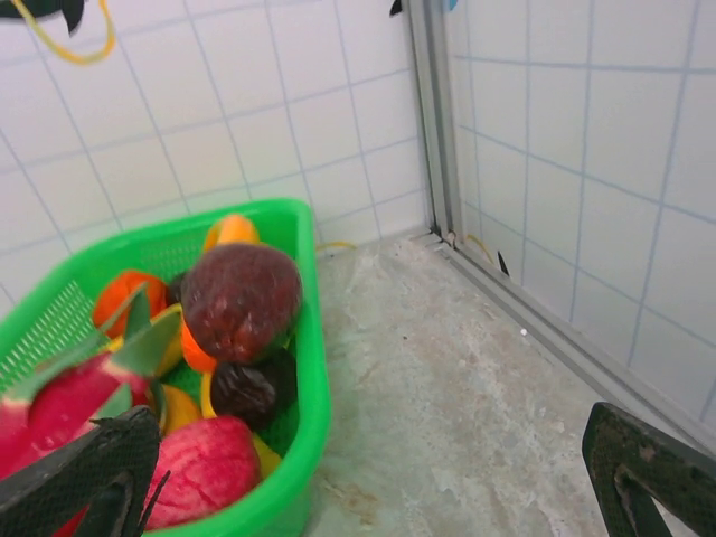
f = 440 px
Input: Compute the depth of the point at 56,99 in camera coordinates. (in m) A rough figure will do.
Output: 0.42 m.
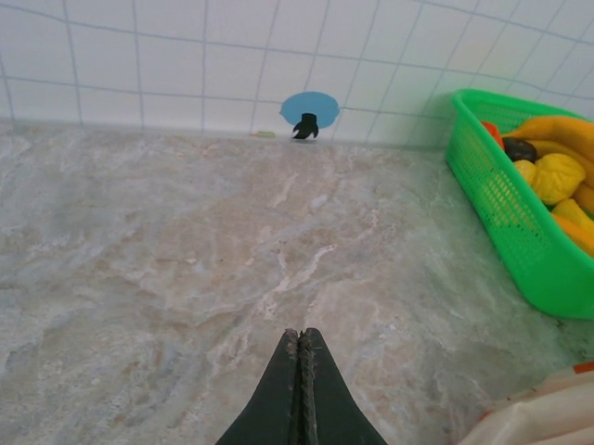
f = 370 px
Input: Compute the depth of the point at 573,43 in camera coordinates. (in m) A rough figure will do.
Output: 0.56 m.
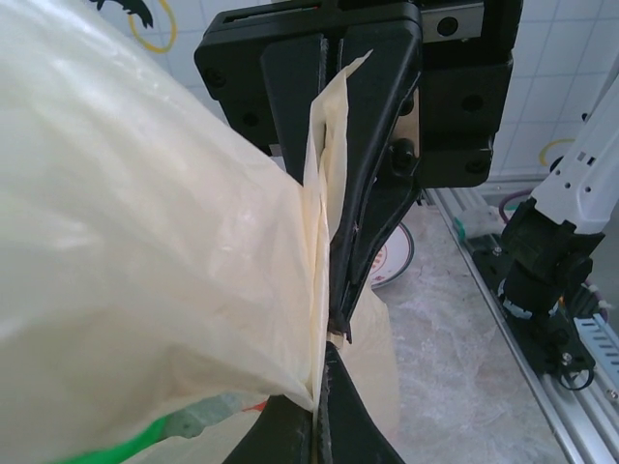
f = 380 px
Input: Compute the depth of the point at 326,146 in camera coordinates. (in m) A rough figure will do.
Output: 0.09 m.
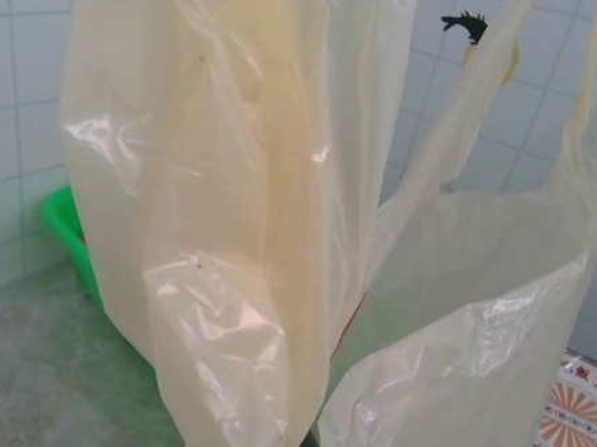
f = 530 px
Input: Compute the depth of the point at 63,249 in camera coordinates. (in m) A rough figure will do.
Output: 0.65 m.
